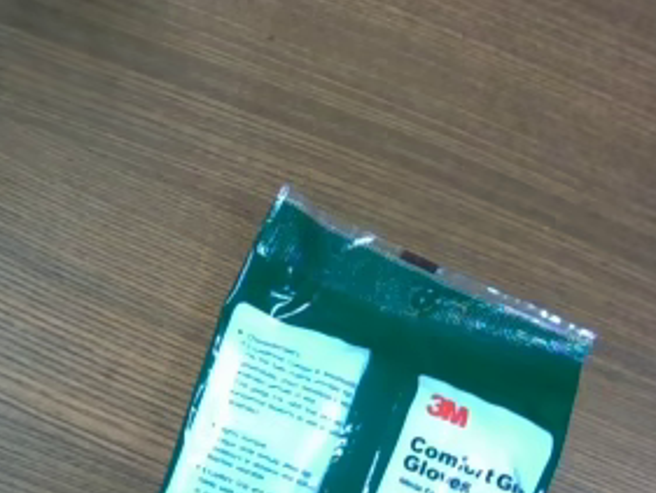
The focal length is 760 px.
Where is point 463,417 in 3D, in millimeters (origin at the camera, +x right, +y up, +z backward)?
(47, -62, -284)

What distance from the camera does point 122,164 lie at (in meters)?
0.28

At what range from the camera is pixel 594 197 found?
33.8 centimetres

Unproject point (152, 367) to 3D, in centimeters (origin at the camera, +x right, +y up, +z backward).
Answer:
(-6.4, -4.4, -26.9)

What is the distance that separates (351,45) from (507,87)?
0.07 metres

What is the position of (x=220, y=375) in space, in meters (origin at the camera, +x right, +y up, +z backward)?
(-0.038, -0.045, -0.262)

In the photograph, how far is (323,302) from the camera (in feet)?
0.92

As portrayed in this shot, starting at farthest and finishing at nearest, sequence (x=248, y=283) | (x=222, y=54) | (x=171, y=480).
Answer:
1. (x=222, y=54)
2. (x=248, y=283)
3. (x=171, y=480)

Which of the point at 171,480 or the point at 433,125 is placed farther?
the point at 433,125

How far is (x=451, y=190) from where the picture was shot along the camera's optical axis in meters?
0.32

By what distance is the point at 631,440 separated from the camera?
317 millimetres

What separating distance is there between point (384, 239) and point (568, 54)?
0.385 feet

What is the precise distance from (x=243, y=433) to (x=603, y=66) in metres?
0.22

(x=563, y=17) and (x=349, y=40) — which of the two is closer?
(x=349, y=40)

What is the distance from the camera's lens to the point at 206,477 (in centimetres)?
25.0

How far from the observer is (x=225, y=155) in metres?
0.30

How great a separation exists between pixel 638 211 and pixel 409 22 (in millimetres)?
121

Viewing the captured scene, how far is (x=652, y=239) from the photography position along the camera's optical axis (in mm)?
341

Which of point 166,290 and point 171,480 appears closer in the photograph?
point 171,480

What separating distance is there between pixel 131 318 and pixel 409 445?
109 millimetres

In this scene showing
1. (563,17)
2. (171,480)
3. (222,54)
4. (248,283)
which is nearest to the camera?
(171,480)

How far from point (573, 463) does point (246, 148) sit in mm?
173

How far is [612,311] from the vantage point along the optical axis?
0.33m
